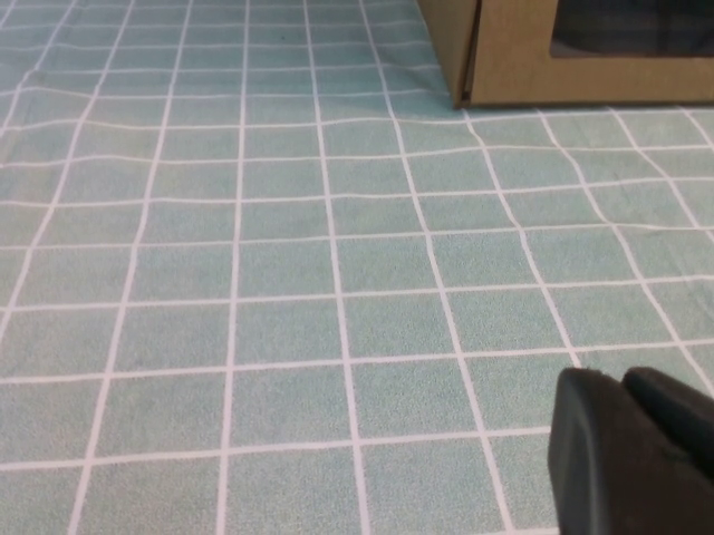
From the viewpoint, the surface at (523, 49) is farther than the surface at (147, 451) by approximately 0.172 m.
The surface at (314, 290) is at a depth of 0.328 m.
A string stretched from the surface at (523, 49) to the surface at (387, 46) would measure 0.143 m.
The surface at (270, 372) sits 0.289 m from the camera.
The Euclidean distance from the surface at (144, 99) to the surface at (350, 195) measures 0.185 m.
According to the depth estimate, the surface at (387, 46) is 0.543 m from the camera.
